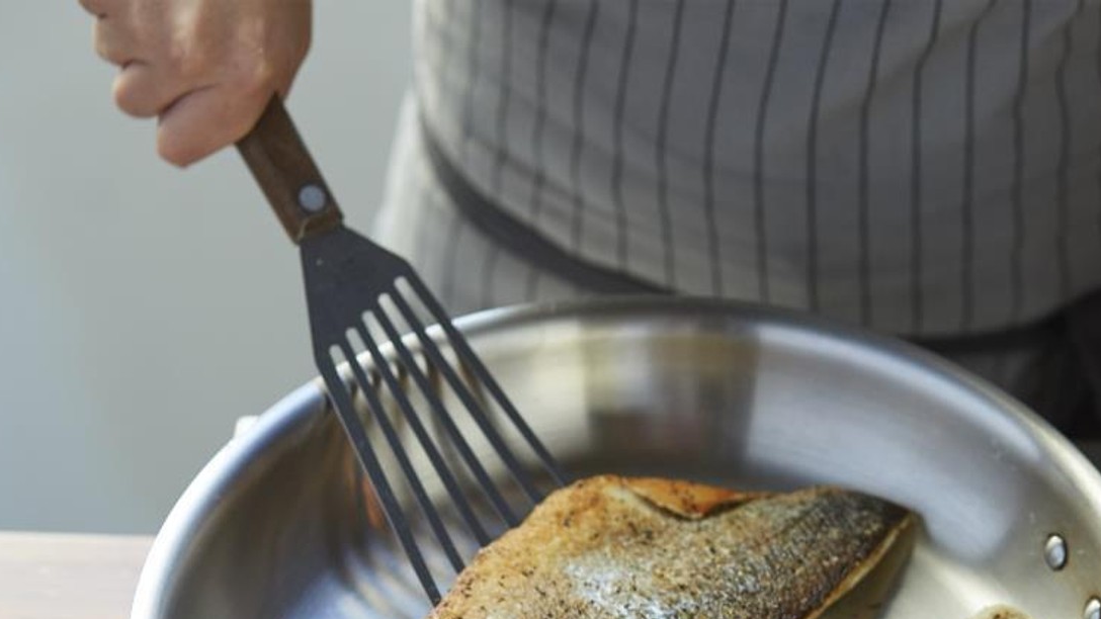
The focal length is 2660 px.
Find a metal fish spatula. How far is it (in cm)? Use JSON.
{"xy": [396, 376], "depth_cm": 83.2}
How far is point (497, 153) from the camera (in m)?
0.935
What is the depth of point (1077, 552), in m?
0.788
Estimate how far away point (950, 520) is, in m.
0.827
